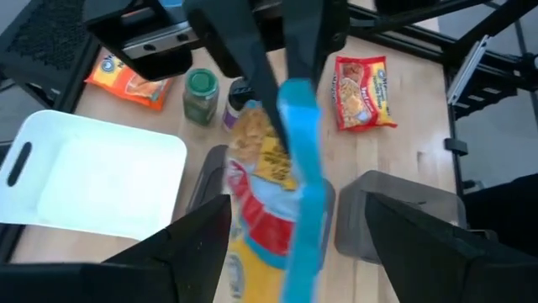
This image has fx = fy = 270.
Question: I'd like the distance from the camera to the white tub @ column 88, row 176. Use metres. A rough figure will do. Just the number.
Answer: 0.39

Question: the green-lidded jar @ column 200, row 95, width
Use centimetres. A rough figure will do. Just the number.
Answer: 5

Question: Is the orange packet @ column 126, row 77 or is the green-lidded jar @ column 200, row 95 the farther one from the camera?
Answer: orange packet

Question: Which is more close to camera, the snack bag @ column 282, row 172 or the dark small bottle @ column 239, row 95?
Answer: snack bag

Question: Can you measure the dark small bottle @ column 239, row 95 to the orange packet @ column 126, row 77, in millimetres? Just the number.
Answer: 196

